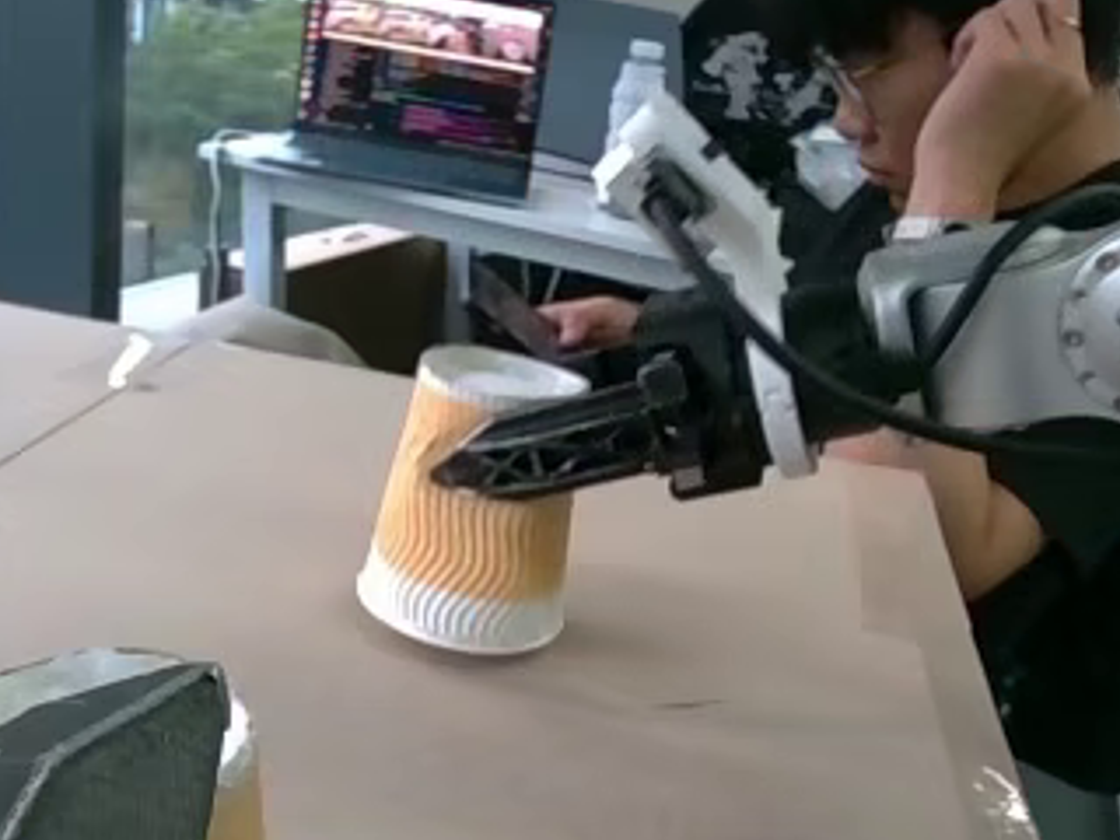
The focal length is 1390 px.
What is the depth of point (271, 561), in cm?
49.8
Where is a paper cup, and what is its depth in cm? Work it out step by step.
Position in the image: (467, 568)
Edge pixels: (388, 483), (570, 520)
Apparent span = √((570 - 388)² + (520 - 483)²) = 186 px
Real span ≈ 5.9 cm
Depth = focal length × real span / apparent span = 1390 × 5.9 / 186 = 44.1 cm
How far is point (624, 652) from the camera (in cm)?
47.7
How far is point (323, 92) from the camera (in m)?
1.679
